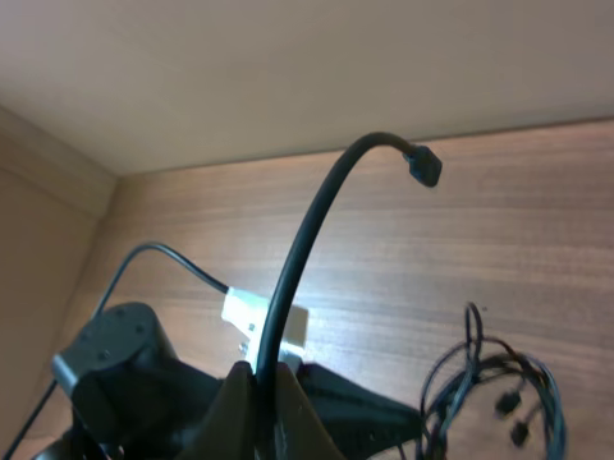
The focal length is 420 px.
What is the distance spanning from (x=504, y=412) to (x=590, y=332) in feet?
0.338

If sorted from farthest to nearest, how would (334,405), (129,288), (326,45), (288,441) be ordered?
(129,288) → (326,45) → (334,405) → (288,441)

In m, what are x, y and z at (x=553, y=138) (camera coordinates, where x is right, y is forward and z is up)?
(0.264, 0.475, 0.099)

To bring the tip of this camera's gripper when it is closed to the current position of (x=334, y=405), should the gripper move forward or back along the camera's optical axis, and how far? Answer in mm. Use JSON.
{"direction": "forward", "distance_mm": 173}

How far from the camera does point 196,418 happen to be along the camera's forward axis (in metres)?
0.272

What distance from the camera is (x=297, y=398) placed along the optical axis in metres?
0.073

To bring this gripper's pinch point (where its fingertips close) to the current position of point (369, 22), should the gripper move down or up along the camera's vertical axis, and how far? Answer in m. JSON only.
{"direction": "up", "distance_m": 0.235}

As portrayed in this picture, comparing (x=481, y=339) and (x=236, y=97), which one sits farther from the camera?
(x=236, y=97)

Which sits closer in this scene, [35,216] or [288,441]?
[288,441]

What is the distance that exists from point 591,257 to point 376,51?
28.7 centimetres

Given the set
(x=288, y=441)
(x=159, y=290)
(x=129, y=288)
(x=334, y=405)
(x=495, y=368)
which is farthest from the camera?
(x=129, y=288)

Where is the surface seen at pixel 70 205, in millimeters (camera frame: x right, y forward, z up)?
(-513, 851, 54)

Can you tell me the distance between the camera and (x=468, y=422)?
1.344ft

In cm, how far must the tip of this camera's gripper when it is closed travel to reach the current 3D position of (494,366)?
37.1

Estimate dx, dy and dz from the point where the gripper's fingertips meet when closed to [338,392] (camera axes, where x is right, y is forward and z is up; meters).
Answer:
(0.030, 0.179, -0.072)

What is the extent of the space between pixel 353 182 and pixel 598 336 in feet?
1.045

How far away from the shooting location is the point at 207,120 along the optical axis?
2.077 feet

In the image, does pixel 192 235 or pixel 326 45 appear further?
pixel 192 235

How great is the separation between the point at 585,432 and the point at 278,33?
0.465 m

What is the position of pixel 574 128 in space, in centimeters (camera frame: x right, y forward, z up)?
(28.2, 46.7, 10.8)

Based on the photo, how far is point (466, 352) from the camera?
1.418 feet

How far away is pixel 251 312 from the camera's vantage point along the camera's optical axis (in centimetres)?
24.3

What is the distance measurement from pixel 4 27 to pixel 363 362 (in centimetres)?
63.4

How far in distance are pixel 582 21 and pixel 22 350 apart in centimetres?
98.5

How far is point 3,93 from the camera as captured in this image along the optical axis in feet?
2.241

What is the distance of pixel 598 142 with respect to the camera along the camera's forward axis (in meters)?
0.451

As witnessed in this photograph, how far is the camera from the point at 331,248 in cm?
56.3
